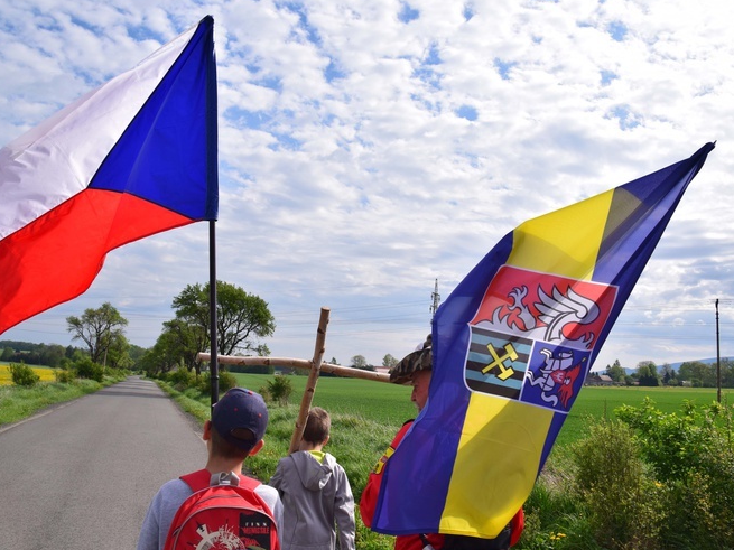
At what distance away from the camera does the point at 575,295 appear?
3483mm

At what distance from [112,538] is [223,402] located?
18.7 feet

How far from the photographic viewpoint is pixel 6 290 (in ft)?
13.2

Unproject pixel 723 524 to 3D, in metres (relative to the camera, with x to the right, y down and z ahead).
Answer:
(2.71, 1.90, 5.36)

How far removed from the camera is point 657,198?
11.9 feet

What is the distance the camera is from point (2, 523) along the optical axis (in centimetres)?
773

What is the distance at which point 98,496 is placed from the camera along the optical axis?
380 inches

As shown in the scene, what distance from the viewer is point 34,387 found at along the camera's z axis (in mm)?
35661

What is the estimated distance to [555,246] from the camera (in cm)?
354

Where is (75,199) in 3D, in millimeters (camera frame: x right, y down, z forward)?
(-1778, -458, 4229)

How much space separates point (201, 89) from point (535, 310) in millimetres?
2606

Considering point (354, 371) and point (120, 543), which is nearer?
point (354, 371)

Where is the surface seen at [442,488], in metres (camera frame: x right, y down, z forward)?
(0.34, 0.96, 3.15)

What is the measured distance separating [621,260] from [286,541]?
268 cm

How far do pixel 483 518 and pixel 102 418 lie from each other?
2258 cm

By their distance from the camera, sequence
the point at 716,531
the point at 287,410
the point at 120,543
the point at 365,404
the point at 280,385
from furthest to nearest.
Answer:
the point at 365,404, the point at 280,385, the point at 287,410, the point at 120,543, the point at 716,531

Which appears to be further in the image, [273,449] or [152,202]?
[273,449]

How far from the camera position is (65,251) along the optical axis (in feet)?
14.0

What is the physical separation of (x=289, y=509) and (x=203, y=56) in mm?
3016

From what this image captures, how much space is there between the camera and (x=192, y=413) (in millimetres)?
28003

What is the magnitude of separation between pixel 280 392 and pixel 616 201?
29.7 meters

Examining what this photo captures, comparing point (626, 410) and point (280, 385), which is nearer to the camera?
point (626, 410)

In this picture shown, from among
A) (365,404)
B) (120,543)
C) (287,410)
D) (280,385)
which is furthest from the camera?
(365,404)
